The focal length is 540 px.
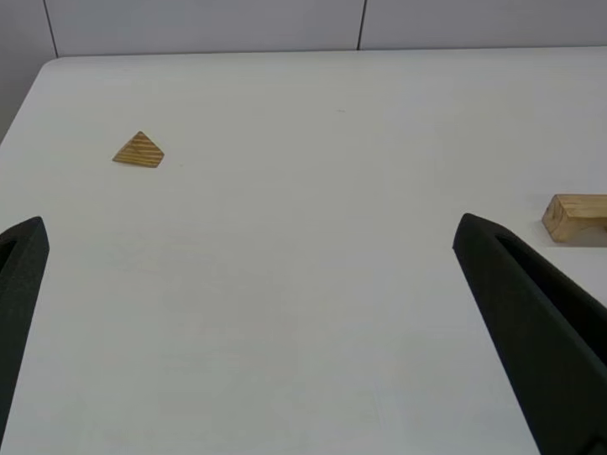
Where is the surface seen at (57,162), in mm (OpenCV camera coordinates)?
(-250, -67, 522)

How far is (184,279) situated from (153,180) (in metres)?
0.136

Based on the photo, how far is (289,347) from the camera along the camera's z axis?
383 mm

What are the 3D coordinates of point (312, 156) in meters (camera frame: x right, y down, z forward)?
(0.006, -0.071, 0.559)

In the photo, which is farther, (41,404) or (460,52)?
(460,52)

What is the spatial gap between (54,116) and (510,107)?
517mm

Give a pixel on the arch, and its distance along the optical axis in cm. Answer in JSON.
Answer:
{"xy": [593, 217], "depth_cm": 47.0}

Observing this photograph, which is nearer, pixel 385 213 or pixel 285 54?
pixel 385 213

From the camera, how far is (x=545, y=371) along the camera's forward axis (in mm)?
96

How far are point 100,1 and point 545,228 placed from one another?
566mm

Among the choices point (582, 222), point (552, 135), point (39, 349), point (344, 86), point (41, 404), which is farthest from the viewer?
point (344, 86)

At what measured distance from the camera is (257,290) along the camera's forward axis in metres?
0.419

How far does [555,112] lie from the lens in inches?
25.87

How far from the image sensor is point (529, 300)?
0.102 metres

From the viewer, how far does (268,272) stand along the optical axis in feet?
1.426

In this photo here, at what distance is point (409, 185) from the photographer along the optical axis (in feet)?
1.761

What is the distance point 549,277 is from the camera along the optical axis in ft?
0.343

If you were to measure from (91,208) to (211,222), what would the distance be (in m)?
0.113
